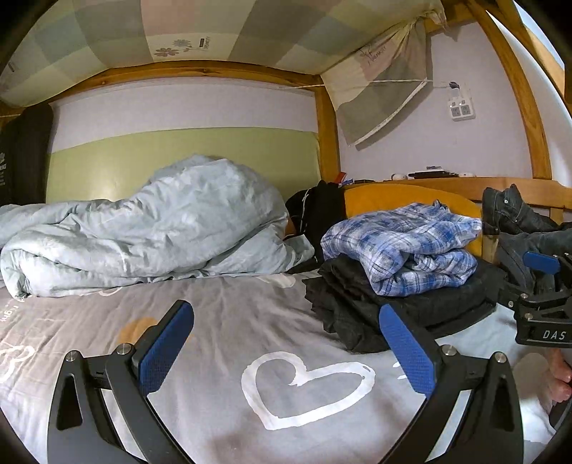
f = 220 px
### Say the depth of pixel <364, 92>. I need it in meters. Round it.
The camera is 0.74 m from pixel <364, 92>.

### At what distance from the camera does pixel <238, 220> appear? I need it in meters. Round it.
Approximately 0.55 m.

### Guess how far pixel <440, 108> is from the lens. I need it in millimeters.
Roughly 545 mm.

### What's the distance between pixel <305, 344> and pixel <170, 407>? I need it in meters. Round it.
Approximately 0.18 m.

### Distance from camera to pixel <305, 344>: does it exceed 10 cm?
yes

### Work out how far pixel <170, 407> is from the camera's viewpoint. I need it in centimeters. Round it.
Maybe 15 cm.

